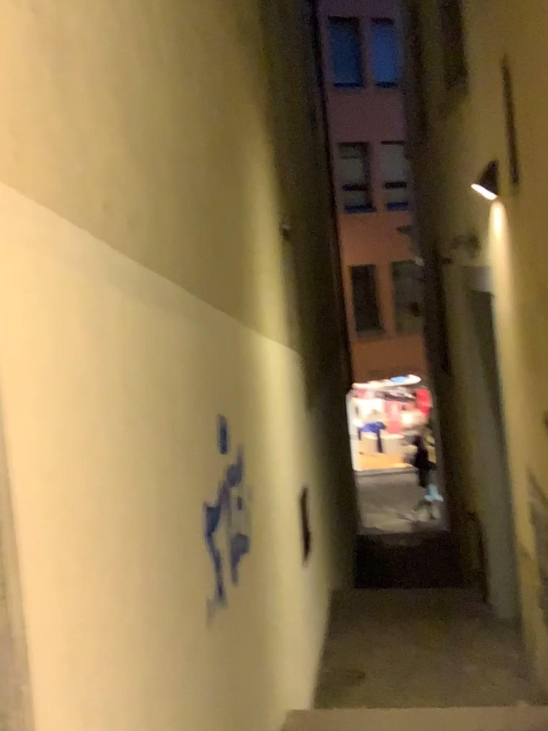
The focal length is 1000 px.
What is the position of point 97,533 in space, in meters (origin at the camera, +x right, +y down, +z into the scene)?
(-0.38, 0.36, 2.17)

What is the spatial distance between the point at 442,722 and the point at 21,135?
13.6 ft

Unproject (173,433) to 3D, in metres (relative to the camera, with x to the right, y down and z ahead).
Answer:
(-0.30, 0.20, 2.97)

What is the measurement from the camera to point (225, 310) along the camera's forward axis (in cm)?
405

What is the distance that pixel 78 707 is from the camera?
6.42 ft

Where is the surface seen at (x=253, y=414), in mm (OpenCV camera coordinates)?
(-92, 216, 4464)

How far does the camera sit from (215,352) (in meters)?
3.74

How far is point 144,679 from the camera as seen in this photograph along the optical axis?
2454 millimetres

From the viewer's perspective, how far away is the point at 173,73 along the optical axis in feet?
10.8

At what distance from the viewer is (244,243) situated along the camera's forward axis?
15.5 ft

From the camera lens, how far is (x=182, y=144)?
3405mm

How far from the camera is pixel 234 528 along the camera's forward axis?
3755mm

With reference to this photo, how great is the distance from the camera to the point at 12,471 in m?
1.69
